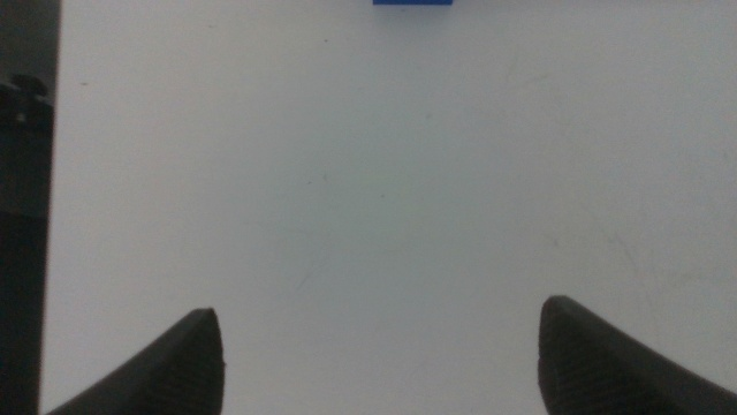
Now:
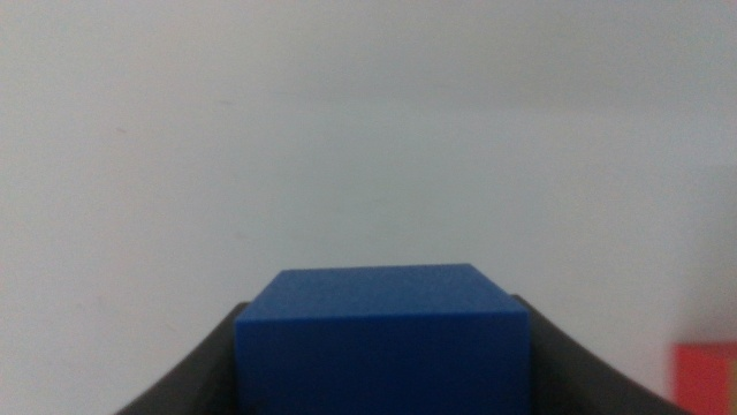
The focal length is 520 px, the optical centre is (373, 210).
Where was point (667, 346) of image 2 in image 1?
out of view
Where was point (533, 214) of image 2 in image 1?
[677, 73]
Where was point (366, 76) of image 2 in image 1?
out of view
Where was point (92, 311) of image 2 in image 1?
[308, 186]
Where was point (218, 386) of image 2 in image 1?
on the gripper
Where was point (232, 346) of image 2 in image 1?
on the gripper
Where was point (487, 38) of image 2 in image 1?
out of view
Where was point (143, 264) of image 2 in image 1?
[345, 145]
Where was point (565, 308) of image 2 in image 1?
[718, 150]
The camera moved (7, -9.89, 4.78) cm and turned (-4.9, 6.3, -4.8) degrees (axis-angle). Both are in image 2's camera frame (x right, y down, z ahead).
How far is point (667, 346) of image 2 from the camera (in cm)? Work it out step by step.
Match in image 1: out of view, so can't triangulate
Depth by eye ≈ 27.8 cm
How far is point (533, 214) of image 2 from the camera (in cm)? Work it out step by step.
Match in image 1: (677, 73)
Lens distortion: small
With the camera's turn undone = (677, 73) rotated by (4.9, -6.3, 4.8) degrees = (622, 57)
Shift in y = 57 − 214 = -157 px
Pixels from centre = 57 − 210 = -153 px
Depth = (focal length × move down − pixels from centre × move ahead) / shift = (520 × (-9.89) − (-153) × 4.78) / (-157) = (-5142.8 − (-731.34)) / (-157) = -4411.46 / (-157) = 28.1 cm
